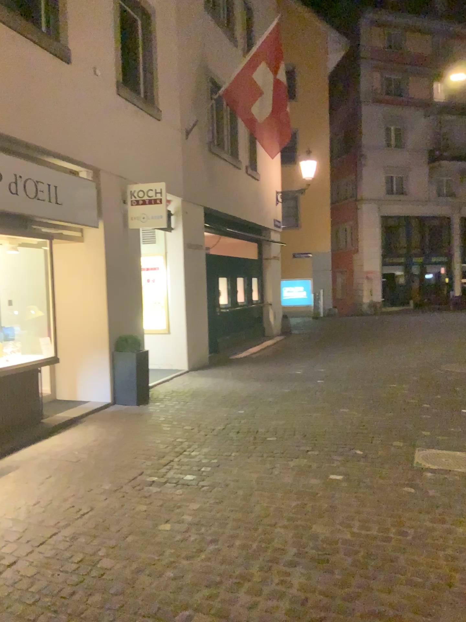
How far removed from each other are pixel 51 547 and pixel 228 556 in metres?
1.14

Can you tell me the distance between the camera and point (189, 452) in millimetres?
4820

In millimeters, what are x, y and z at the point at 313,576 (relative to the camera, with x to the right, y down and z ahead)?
(426, 1425, 2707)

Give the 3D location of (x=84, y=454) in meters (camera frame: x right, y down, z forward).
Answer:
(-1.38, 1.41, 4.84)

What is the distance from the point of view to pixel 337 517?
333cm

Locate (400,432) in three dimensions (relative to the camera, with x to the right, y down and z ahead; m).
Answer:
(1.63, 1.24, 4.98)

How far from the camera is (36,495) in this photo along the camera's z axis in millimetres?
3967

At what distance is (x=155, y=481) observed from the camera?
4160mm

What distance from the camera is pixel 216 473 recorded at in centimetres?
424

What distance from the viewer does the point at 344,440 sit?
16.0 feet

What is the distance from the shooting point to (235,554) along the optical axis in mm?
2975

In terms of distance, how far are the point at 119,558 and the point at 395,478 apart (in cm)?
210

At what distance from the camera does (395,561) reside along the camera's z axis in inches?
110

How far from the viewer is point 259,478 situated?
13.4ft
